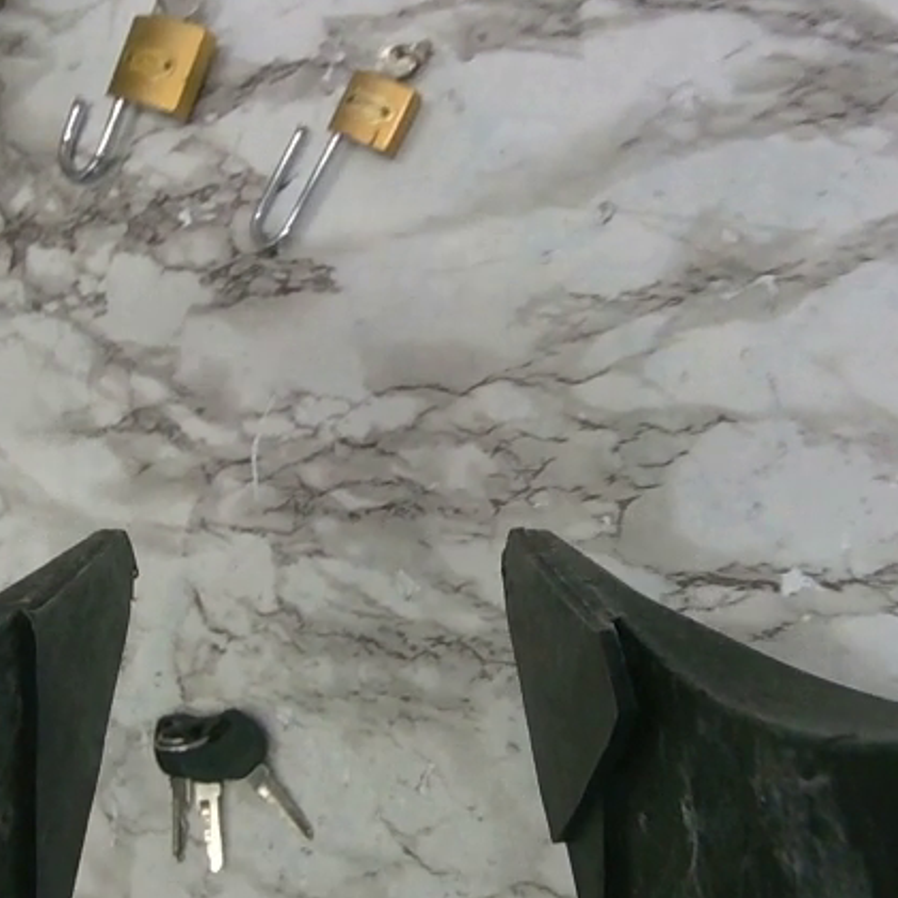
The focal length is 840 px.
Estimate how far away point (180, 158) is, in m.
0.382
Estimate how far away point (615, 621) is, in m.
0.097
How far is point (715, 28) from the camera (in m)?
0.279
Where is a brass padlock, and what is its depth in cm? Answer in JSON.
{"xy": [378, 107], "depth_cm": 32.2}
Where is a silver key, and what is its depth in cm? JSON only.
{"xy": [207, 794], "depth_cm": 31.7}
